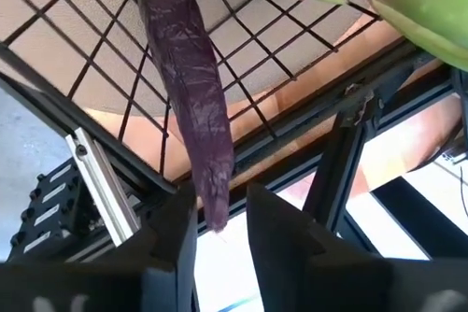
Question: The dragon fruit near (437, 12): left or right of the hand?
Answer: right

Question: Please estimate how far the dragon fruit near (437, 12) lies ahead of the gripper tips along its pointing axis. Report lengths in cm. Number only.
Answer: 1.8

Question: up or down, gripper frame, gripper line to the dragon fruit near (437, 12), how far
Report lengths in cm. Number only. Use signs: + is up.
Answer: 6.2

